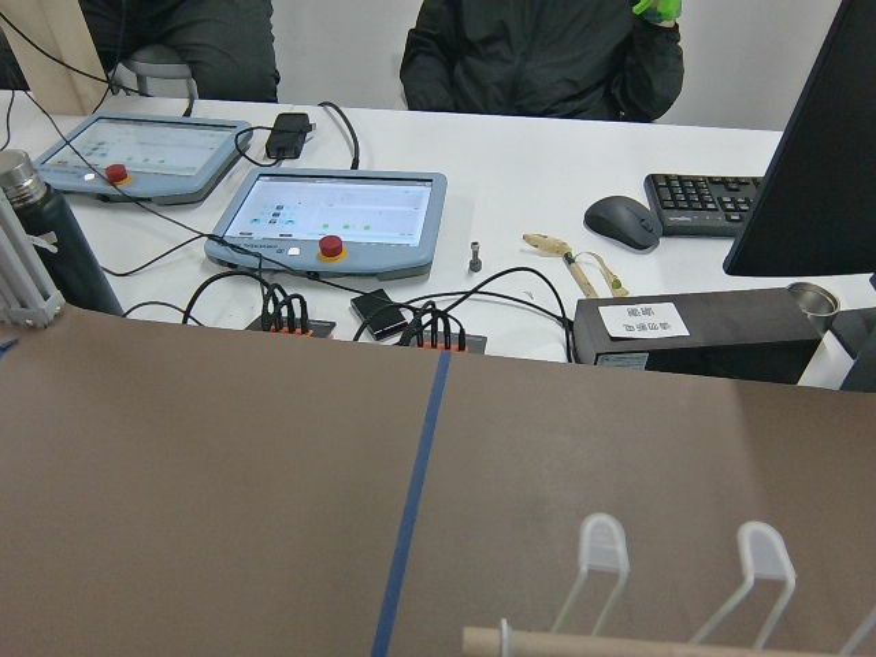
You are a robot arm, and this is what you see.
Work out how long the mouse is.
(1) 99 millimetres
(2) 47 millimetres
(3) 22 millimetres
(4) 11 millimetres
1
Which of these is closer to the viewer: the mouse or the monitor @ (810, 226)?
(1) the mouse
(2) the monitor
2
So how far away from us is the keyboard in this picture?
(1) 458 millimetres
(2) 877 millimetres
2
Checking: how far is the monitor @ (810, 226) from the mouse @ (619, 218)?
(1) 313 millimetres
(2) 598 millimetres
1
